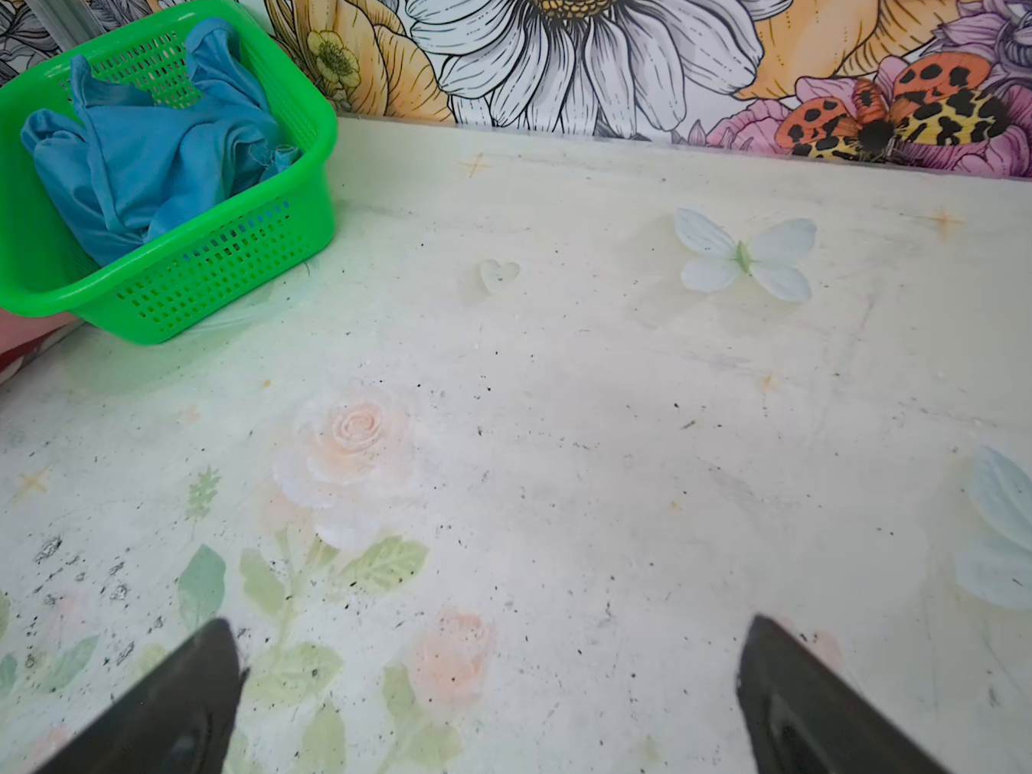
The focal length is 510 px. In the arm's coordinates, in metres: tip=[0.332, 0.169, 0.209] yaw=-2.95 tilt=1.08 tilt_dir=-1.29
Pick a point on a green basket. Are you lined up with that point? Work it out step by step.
Green basket: pixel (193, 269)
Where the gripper would land if lowered straight down: (546, 701)
Offset right in the image ≈ -0.242 m
Offset up in the image ≈ 0.254 m
Image right, in the arm's axes = (cos(yaw), sin(yaw)) = (cos(-2.95), sin(-2.95)) = (-0.982, -0.190)
Image up, in the arm's axes = (-sin(yaw), cos(yaw)) = (0.190, -0.982)
Move = offset right * image right + offset up * image up = -0.242 * (-0.982, -0.190) + 0.254 * (0.190, -0.982) = (0.286, -0.203) m
New position = tip + move = (0.332, 0.169) + (0.286, -0.203) = (0.618, -0.034) m
Distance to move = sqrt(0.286^2 + (-0.203)^2) = 0.351 m
Lined up (within 0.02 m)? 0.351 >= 0.02, so no
